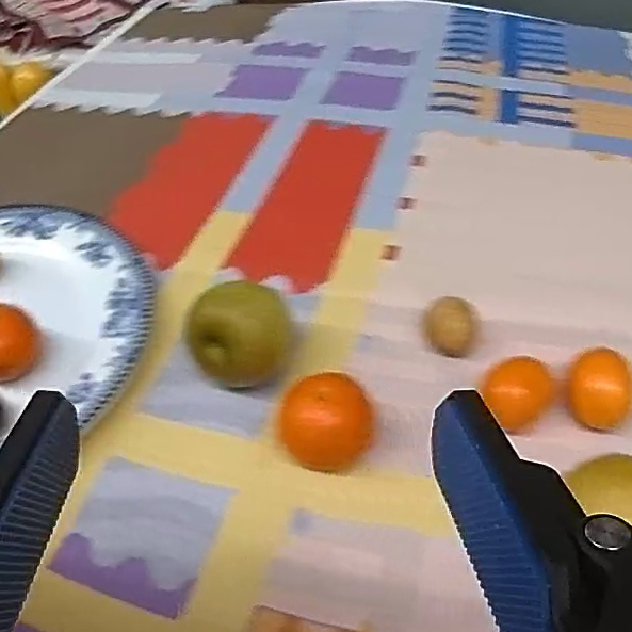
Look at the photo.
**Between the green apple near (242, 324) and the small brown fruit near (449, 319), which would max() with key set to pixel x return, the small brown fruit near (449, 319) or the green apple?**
the small brown fruit

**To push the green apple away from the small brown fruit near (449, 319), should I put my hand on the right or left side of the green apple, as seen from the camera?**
right

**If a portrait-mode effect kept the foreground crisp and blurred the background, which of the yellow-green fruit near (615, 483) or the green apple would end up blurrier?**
the green apple

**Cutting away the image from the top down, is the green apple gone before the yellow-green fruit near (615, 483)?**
yes

